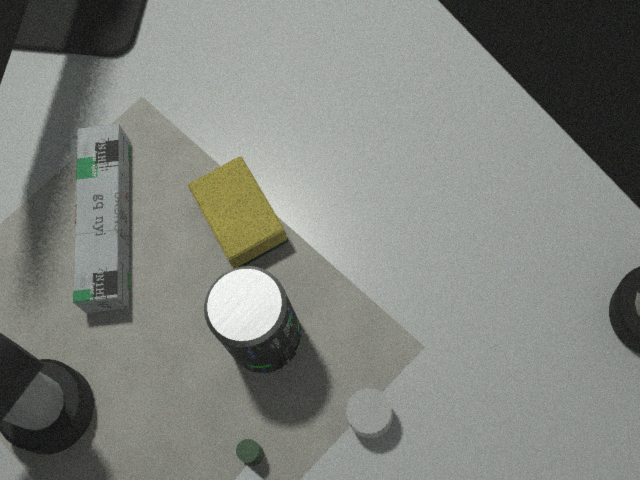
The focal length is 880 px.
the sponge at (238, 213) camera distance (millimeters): 887
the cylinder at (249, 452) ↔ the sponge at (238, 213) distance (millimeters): 237
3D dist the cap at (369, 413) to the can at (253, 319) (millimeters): 143
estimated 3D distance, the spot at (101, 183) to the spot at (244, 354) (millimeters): 259
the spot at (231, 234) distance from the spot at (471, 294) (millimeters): 245
